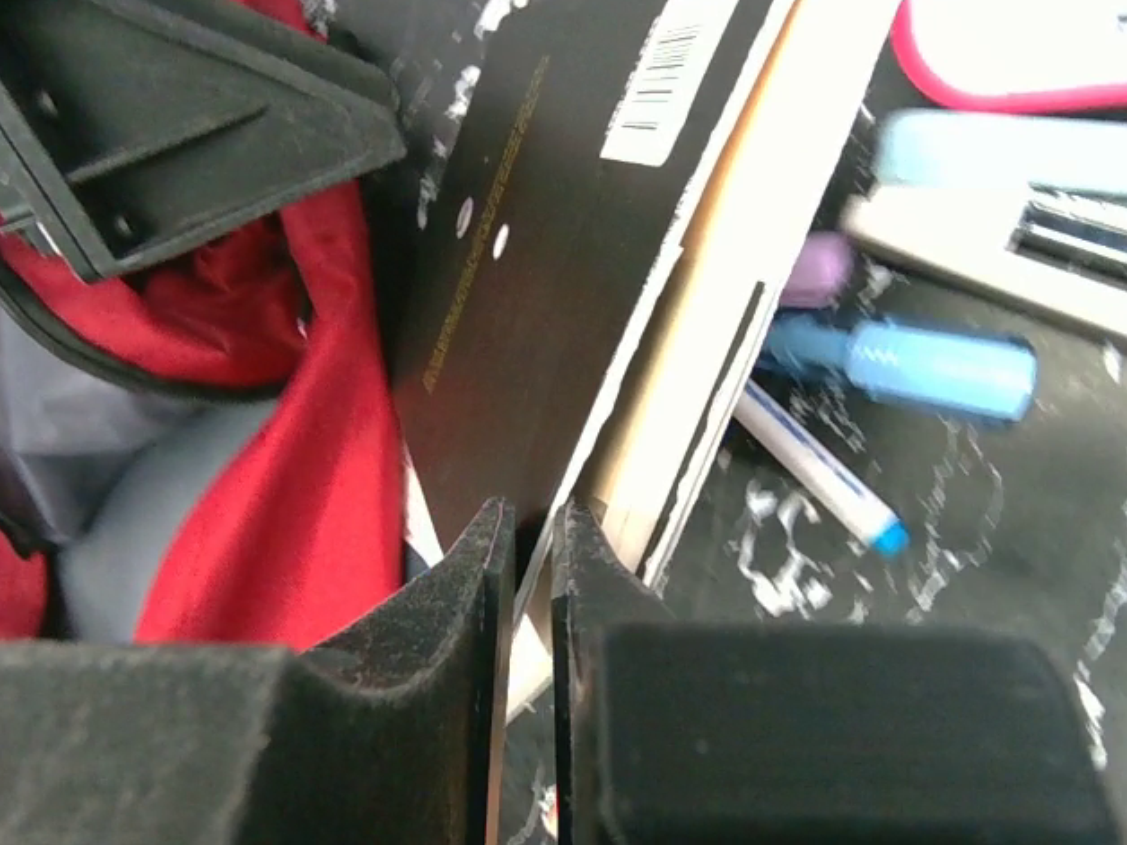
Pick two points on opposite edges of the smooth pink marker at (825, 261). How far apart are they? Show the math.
True span ≈ 2.5 cm
Opposite edges: (806, 307), (838, 233)
Span in pixels = √((838 − 806)² + (307 − 233)²) = 81 px
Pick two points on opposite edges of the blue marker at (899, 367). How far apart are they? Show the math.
True span ≈ 2.2 cm
Opposite edges: (894, 402), (905, 328)
Span in pixels = √((905 − 894)² + (402 − 328)²) = 75 px
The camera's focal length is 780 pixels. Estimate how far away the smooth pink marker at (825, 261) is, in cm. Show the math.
Depth = focal length × true span ÷ span in pixels = 780 × 2.5 ÷ 81 = 24.1 cm
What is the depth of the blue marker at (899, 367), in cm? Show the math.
Depth = focal length × true span ÷ span in pixels = 780 × 2.2 ÷ 75 = 22.9 cm
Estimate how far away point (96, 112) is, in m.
0.18
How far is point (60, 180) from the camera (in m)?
0.17
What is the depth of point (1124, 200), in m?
0.19
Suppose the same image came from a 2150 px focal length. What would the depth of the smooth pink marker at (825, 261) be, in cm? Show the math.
Depth = focal length × true span ÷ span in pixels = 2150 × 2.5 ÷ 81 = 66.4 cm
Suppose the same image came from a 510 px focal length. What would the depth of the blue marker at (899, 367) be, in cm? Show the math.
Depth = focal length × true span ÷ span in pixels = 510 × 2.2 ÷ 75 = 15.0 cm
